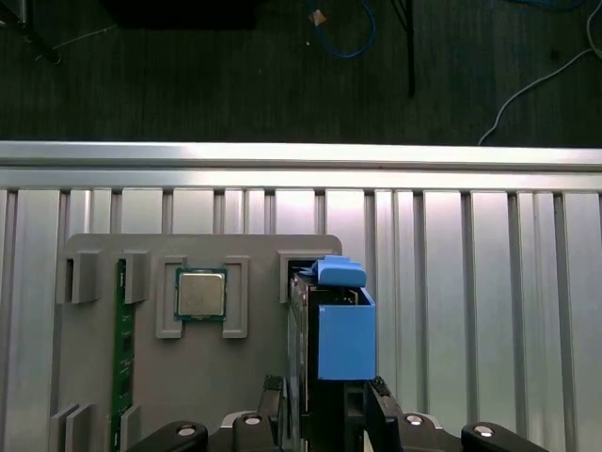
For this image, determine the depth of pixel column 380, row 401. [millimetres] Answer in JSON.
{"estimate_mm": 120}
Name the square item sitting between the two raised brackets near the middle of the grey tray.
A processor chip
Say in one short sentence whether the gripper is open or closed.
The gripper is open, with its fingers on either side of the object with the blue parts.
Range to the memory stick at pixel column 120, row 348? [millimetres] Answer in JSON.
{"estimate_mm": 252}
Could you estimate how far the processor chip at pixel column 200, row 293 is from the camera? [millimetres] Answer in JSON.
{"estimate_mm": 264}
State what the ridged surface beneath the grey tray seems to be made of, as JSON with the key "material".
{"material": "metal"}
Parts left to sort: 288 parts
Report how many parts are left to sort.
288 parts
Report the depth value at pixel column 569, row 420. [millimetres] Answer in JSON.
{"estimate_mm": 294}
